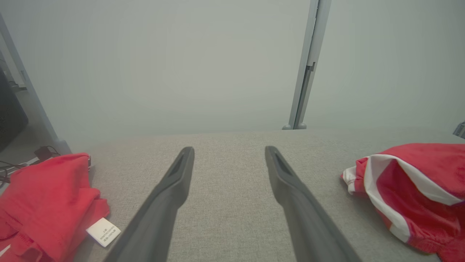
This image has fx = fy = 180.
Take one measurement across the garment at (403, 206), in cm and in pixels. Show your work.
Real size ≈ 12.3 cm
Opposite edges: (403, 145), (403, 241)
Size in pixels = 241 - 145 = 96 px
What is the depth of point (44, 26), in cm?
49.7
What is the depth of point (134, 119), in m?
0.687
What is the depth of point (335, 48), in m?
0.664
